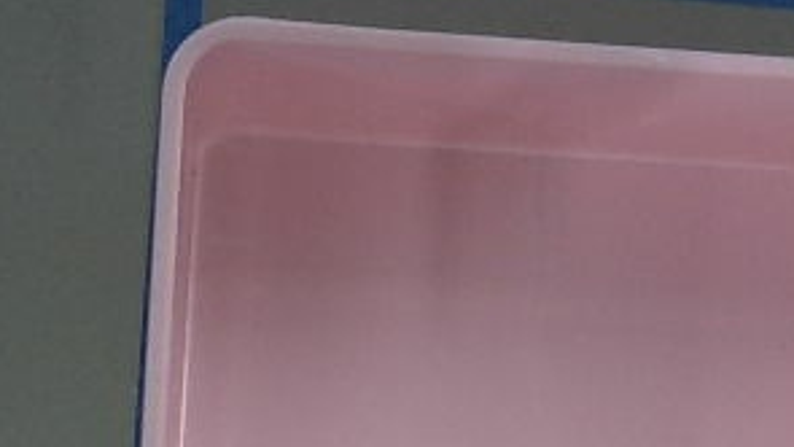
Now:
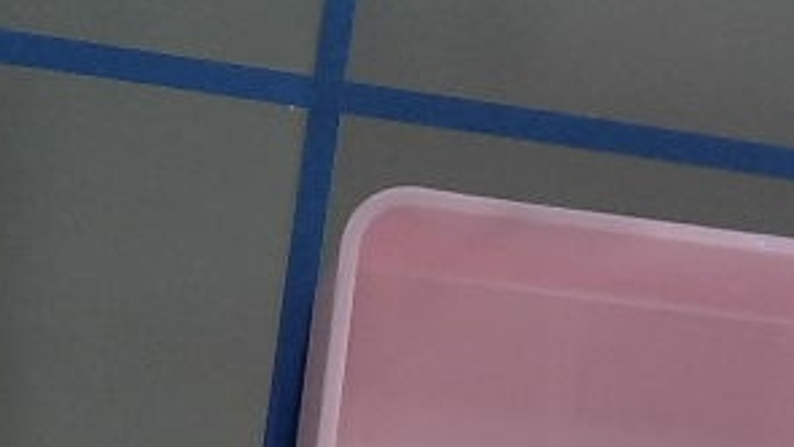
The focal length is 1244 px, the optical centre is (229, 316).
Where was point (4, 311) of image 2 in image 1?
out of view
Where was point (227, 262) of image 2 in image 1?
[87, 136]
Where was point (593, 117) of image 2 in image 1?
out of view
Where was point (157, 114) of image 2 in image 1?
out of view
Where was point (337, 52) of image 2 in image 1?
out of view
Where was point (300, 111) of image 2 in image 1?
out of view
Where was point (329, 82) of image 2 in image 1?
out of view
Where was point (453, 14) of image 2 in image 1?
out of view
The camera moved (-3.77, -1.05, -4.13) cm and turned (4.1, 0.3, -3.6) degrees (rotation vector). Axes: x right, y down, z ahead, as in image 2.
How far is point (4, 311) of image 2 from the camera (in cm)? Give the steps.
Same point in image 1: out of view, so can't triangulate
Depth ≈ 38.1 cm
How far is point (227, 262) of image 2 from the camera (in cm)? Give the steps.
Same point in image 1: (87, 136)
Lens distortion: small
Corrected for the turn = (87, 136) rotated by (-4.1, -0.3, 3.6) degrees = (90, 217)
Parallax in x = 90 - 227 = -137 px
Pixels from centre = 90 - 229 = -139 px
Depth = (focal length * move right - pixels from centre * move ahead) / parallax = (1244 * (-3.77) - (-139) * (-4.13)) / (-137) = (-4689.88 - 574.07) / (-137) = -5263.95 / (-137) = 38.4 cm
